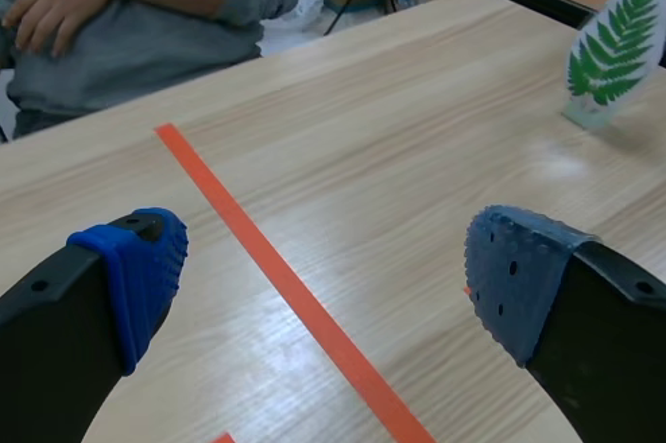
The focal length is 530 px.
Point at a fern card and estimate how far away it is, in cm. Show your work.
Location: (620, 39)
Opposite edges: (600, 10), (658, 62)
Apparent span = √((658 − 600)² + (62 − 10)²) = 78 px
Real span ≈ 7.4 cm
Distance = focal length × real span ÷ apparent span = 530 × 7.4 ÷ 78 = 50.3 cm
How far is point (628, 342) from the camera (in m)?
0.084
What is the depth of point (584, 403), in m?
0.095
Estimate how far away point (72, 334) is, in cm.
9.0
